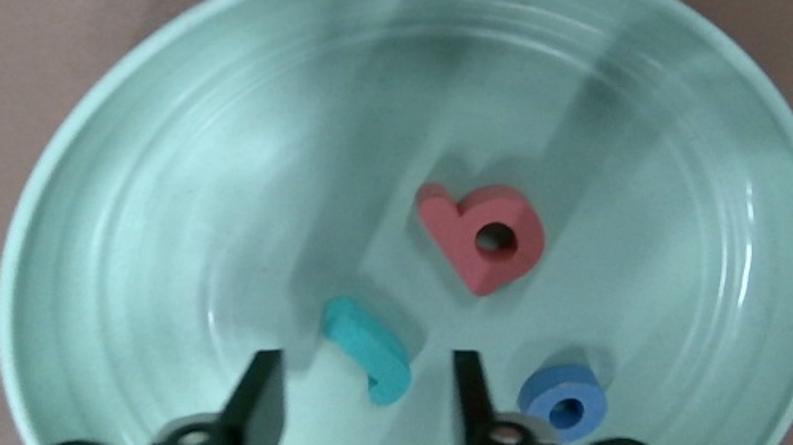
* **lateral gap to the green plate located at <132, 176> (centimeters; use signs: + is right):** -5.3
